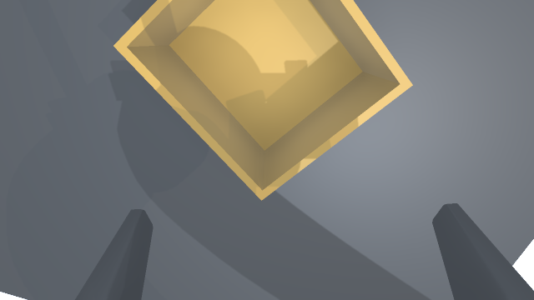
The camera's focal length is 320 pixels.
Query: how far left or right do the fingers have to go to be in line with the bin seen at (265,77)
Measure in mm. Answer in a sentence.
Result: The off-center distance of the bin seen at (265,77) from the gripper centerline is 9 mm left.
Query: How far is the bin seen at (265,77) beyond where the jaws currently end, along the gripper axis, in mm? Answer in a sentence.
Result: The approach-axis offset between the TCP and the bin seen at (265,77) is 139 mm.
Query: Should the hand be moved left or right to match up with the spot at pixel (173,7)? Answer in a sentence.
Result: For alignment with the spot at pixel (173,7), the direction of travel is left.
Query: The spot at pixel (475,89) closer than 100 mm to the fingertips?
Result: No.
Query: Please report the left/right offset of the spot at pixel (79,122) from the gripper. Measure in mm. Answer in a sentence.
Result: Relative to the jaws, the side-to-side position of the spot at pixel (79,122) is 157 mm left.
